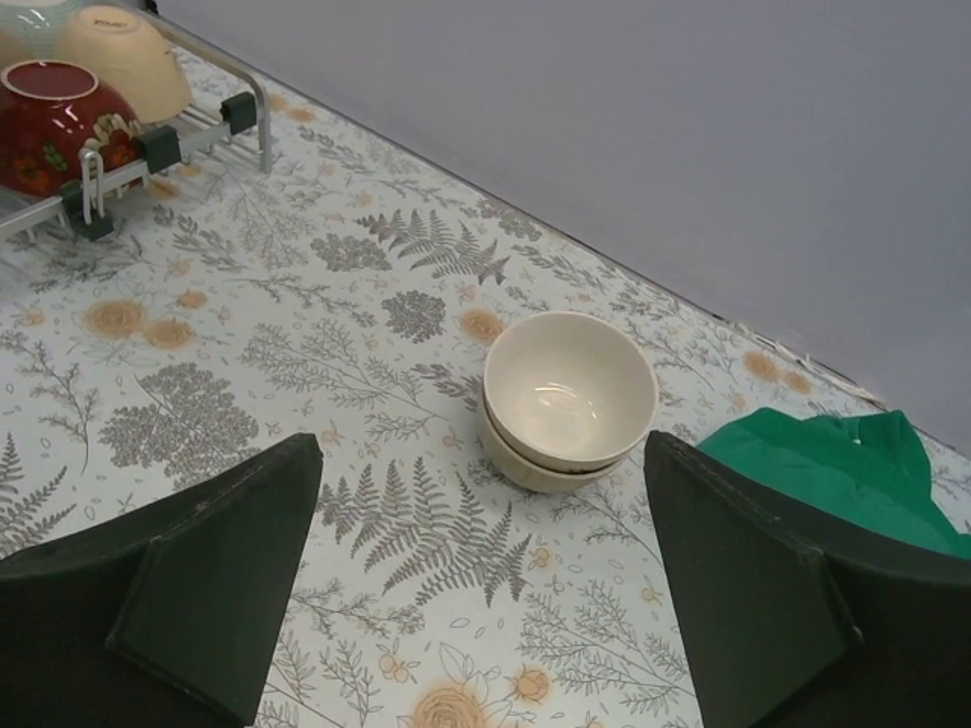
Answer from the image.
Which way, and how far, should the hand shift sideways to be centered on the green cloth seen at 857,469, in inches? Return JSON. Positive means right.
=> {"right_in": 10.9}
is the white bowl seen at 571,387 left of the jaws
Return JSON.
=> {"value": false}
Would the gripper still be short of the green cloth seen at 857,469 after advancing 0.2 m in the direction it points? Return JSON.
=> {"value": false}
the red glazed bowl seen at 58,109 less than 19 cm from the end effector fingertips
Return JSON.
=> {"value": false}
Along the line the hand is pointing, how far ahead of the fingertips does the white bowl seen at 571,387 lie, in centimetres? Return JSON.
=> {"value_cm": 19.4}
